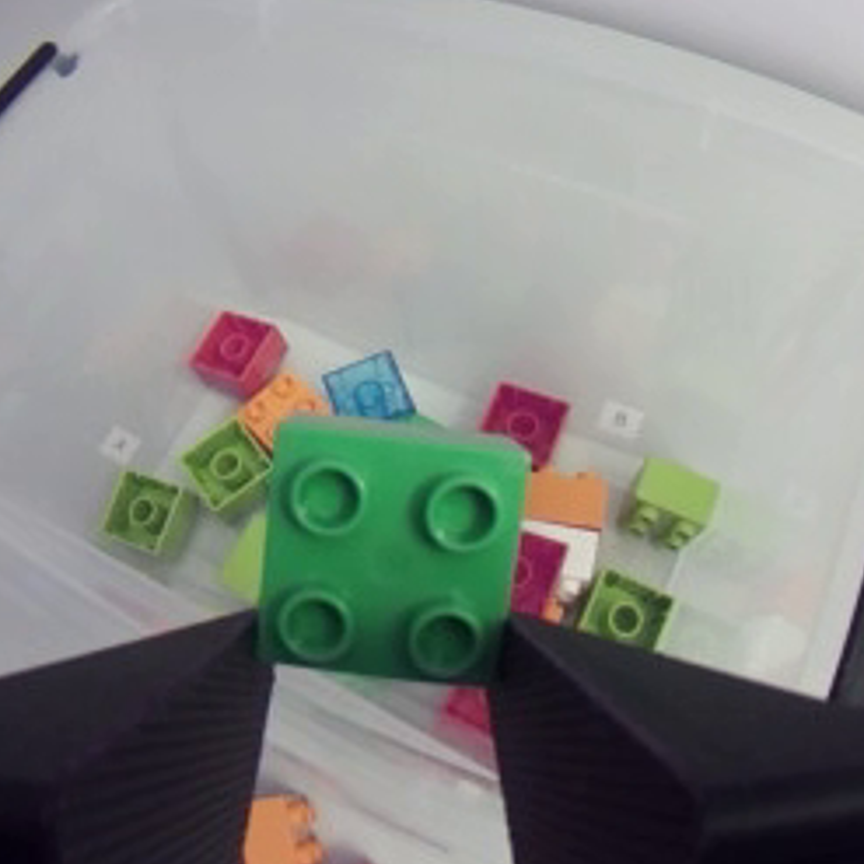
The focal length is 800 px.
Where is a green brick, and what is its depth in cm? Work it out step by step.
Location: (393, 508)
Edges: (267, 532), (513, 568)
Span in pixels = sqrt((513 - 267)^2 + (568 - 532)^2) = 249 px
Actual span: about 2.9 cm
Depth = focal length * actual span / span in pixels = 800 * 2.9 / 249 = 9.3 cm
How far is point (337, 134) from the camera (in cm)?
26.0
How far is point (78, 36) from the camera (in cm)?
23.7
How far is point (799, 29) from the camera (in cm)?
39.8
